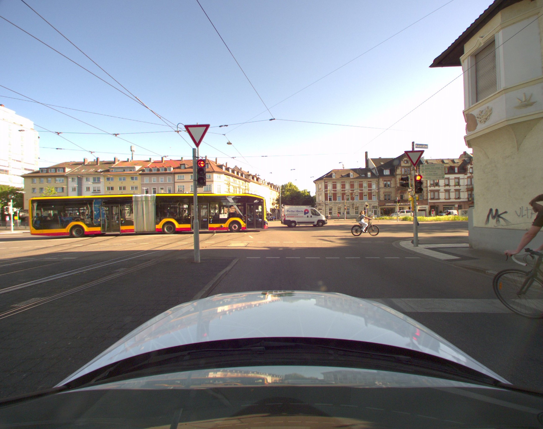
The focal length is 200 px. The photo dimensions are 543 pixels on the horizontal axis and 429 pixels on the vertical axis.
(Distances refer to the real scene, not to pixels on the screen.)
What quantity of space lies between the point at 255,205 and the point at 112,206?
11.1 m

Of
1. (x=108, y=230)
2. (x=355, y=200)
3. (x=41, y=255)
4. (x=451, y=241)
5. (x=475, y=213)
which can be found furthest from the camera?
(x=355, y=200)

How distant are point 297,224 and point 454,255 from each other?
15.3m

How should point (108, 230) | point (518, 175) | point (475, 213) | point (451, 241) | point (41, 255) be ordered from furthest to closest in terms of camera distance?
point (108, 230) > point (451, 241) > point (41, 255) > point (475, 213) > point (518, 175)

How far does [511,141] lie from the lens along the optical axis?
6204mm

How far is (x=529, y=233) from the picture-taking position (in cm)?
280

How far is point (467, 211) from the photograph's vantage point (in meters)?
7.70

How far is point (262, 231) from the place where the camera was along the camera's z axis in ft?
55.2

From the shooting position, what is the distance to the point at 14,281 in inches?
184

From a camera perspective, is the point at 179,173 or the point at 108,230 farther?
the point at 179,173

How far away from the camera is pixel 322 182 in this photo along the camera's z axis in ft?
190

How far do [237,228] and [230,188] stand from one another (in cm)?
4842

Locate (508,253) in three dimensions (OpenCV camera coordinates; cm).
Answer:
(342, 59, 298)

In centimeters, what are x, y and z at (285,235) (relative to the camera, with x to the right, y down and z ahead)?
(71, 149, 1397)

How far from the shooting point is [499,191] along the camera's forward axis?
264 inches

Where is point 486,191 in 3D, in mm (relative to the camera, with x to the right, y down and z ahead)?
(7374, -731, 7087)

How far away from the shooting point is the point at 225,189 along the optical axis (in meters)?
60.6

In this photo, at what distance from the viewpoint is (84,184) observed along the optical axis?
58.7 metres

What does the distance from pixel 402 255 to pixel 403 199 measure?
188 feet

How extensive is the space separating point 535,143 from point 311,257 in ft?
23.2

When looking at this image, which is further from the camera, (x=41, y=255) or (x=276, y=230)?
(x=276, y=230)

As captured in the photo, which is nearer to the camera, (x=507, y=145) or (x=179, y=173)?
(x=507, y=145)

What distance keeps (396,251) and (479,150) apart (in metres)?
4.56
